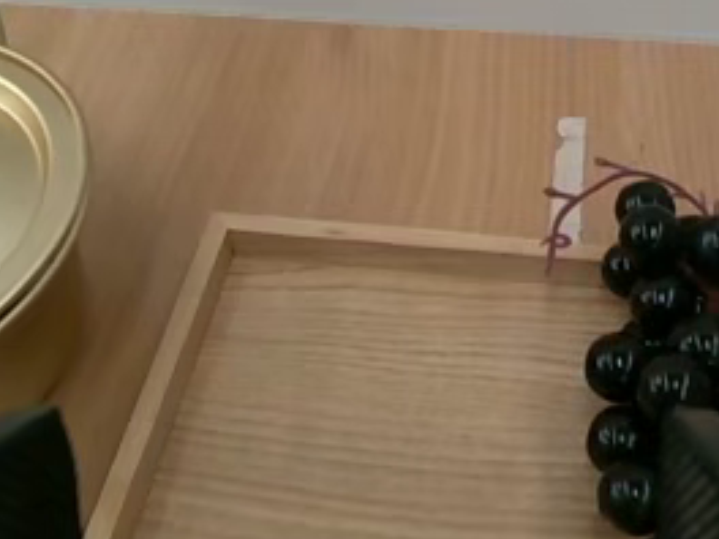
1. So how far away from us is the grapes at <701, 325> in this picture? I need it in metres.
0.304 m
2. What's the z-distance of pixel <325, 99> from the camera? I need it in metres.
0.471 m
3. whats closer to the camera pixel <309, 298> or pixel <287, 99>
pixel <309, 298>
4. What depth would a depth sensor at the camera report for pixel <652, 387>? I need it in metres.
0.289 m
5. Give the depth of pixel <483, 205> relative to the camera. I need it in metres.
0.422 m
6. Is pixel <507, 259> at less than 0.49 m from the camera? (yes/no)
yes
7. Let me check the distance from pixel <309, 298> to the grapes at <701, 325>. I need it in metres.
0.146 m
